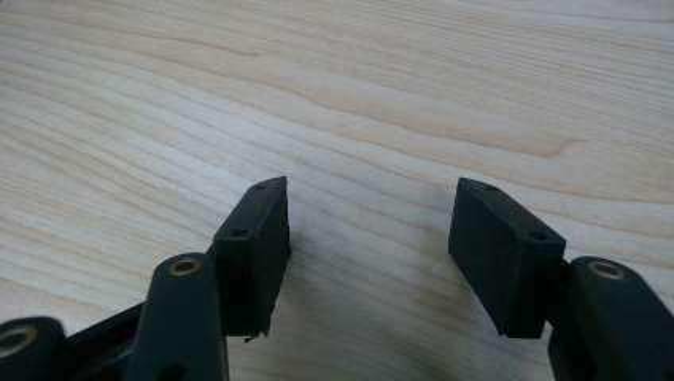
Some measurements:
Looking through the camera, the surface at x=622, y=199 is about 12 centimeters away.
The estimated depth of the surface at x=283, y=337 from the camera is 10 centimeters.
The range from the camera to the surface at x=393, y=257 is 11 centimeters.
The surface at x=638, y=134 lies at roughly 13 centimeters from the camera.
The photo places the surface at x=519, y=283 at a depth of 7 centimeters.
The range from the camera to the surface at x=533, y=342 is 10 centimeters.
